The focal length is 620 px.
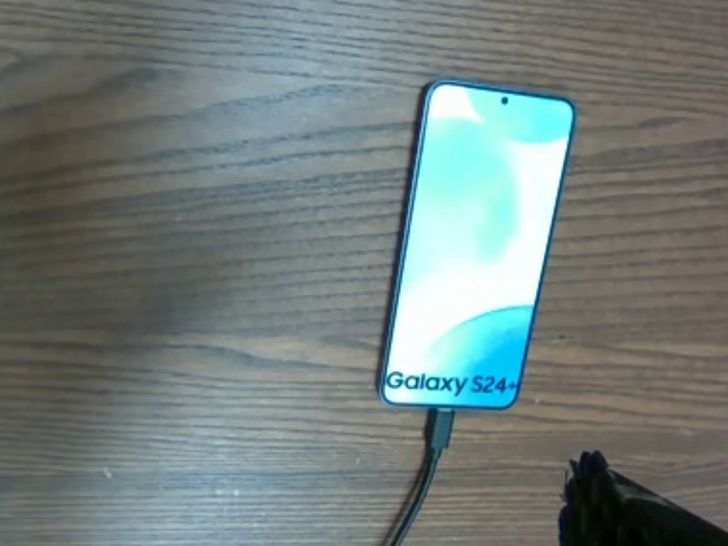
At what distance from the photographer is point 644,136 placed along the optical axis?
0.333m

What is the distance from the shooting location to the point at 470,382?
0.327 metres

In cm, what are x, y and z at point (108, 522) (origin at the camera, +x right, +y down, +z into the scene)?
(-12.8, 12.5, 29.6)

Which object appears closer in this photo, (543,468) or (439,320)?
(439,320)

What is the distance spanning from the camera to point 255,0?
264mm

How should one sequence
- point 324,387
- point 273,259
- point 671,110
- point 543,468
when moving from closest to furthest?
point 273,259, point 324,387, point 671,110, point 543,468

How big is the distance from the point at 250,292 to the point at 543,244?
14.5 cm

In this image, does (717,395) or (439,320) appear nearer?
(439,320)

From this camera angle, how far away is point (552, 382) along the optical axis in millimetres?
351

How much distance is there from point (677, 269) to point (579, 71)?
122 mm

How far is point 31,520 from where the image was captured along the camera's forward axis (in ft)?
0.933

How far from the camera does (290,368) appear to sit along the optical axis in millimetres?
306

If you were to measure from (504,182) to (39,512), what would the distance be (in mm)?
276

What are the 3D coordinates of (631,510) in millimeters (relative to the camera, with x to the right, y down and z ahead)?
(35, 31, 87)

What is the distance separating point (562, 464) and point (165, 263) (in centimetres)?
24.6

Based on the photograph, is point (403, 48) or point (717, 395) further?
point (717, 395)

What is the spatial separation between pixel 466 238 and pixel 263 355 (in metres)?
0.113

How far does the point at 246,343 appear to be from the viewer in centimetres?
29.7

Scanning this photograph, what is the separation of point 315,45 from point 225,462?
205mm

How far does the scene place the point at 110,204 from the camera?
264mm

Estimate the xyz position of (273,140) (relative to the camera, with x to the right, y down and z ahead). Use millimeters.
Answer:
(-42, -60, 279)

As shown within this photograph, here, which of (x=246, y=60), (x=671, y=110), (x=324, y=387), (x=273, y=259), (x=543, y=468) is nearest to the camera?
(x=246, y=60)

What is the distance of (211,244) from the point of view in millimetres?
282
